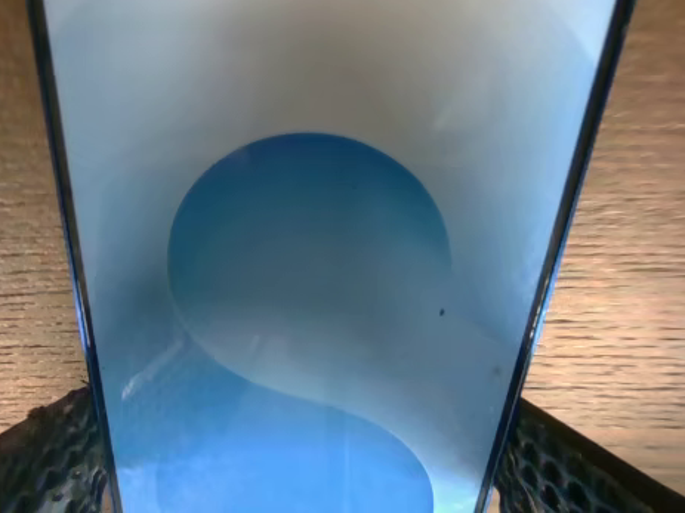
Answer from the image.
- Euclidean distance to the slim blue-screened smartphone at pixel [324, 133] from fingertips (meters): 0.057
